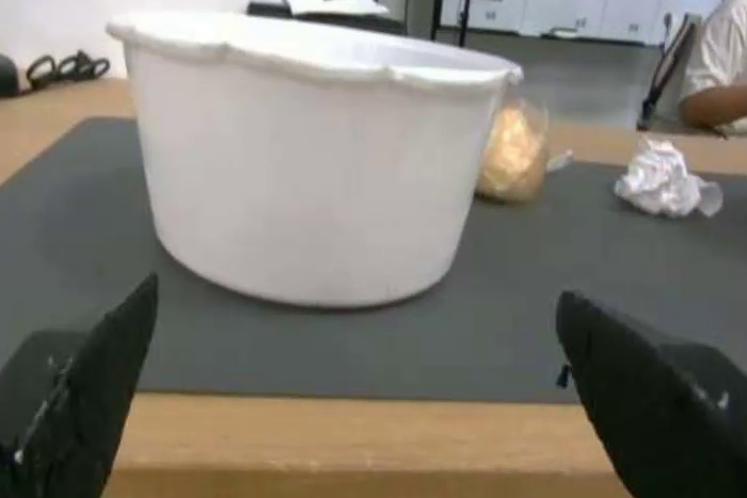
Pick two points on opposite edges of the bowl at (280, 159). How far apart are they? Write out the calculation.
True size ≈ 18.7 cm
Endpoints: (139, 136), (474, 191)
Apparent size = √((474 − 139)² + (191 − 136)²) = 339 px
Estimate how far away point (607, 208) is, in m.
0.49
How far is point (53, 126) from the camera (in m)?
0.53
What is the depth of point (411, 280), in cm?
29.8
